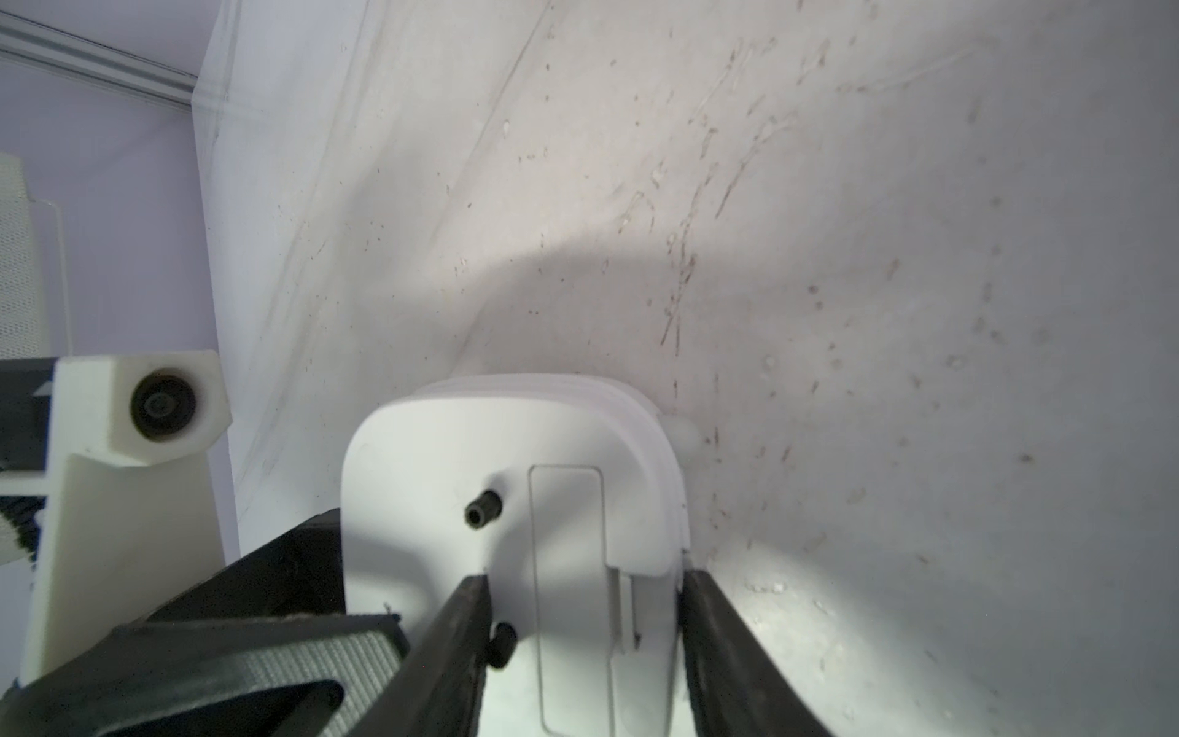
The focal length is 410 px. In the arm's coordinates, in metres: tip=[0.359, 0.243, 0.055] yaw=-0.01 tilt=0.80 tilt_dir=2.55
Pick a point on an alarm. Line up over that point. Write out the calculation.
Alarm: at (432, 485)
Where the gripper would land: (584, 595)
Gap right in the image ~ -0.034 m
Gap up in the image ~ 0.021 m
Image right, in the arm's axes = (cos(yaw), sin(yaw)) = (cos(-0.01), sin(-0.01)) = (1.000, -0.010)
Image up, in the arm's axes = (-sin(yaw), cos(yaw)) = (0.010, 1.000)
Move = gap right * image right + gap up * image up = -0.034 * (1.000, -0.010) + 0.021 * (0.010, 1.000) = (-0.034, 0.021) m
New position = tip + move = (0.359, 0.243) + (-0.034, 0.021) = (0.325, 0.264) m
Distance to move = sqrt((-0.034)**2 + 0.021**2) = 0.040 m
Lined up before moving (within 0.02 m)? 0.040 >= 0.02, so no
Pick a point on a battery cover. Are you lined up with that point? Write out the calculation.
Battery cover: at (567, 543)
Where the gripper would land: (584, 595)
Gap right in the image ~ 0.000 m
Gap up in the image ~ 0.013 m
Image right, in the arm's axes = (cos(yaw), sin(yaw)) = (cos(-0.01), sin(-0.01)) = (1.000, -0.010)
Image up, in the arm's axes = (-sin(yaw), cos(yaw)) = (0.010, 1.000)
Move = gap right * image right + gap up * image up = 0.000 * (1.000, -0.010) + 0.013 * (0.010, 1.000) = (0.000, 0.013) m
New position = tip + move = (0.359, 0.243) + (0.000, 0.013) = (0.359, 0.256) m
Distance to move = sqrt(0.000**2 + 0.013**2) = 0.013 m
Lined up (within 0.02 m)? 0.013 < 0.02, so yes
